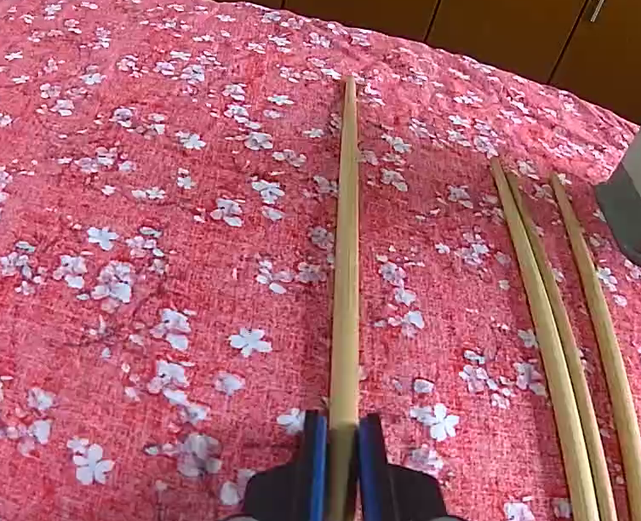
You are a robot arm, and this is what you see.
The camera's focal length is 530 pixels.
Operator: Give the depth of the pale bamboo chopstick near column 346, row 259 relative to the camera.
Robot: 16.4 centimeters
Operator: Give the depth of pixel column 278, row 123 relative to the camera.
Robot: 21.4 centimeters
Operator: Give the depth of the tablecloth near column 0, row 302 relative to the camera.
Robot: 13.0 centimeters
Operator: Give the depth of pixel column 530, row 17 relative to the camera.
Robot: 116.7 centimeters
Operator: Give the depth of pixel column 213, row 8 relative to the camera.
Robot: 28.9 centimeters
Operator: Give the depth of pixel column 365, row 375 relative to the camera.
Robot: 14.0 centimeters
